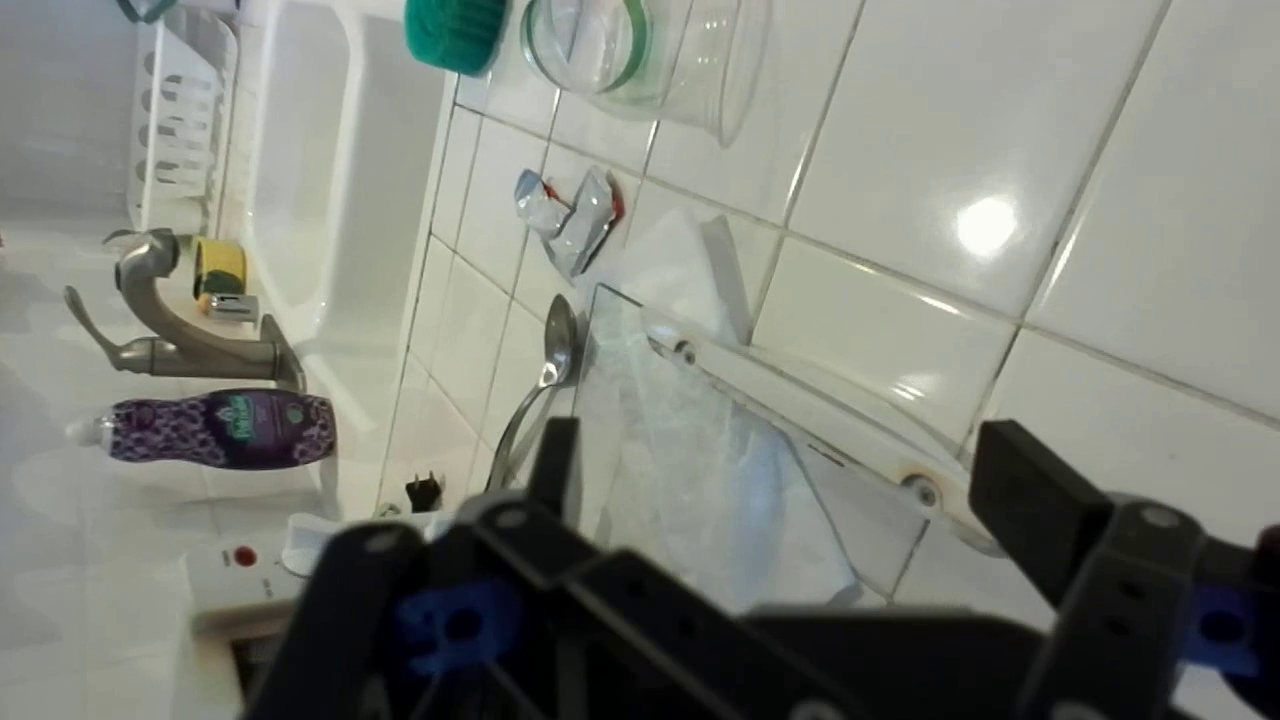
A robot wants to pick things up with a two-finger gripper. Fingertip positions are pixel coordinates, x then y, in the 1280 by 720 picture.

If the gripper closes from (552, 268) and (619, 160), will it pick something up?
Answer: Yes

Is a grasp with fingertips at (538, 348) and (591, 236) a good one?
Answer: No

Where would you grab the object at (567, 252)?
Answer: [[560, 285], [620, 166]]

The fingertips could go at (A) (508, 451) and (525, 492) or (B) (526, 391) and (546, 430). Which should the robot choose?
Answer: B

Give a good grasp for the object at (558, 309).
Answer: [[527, 378], [557, 425]]

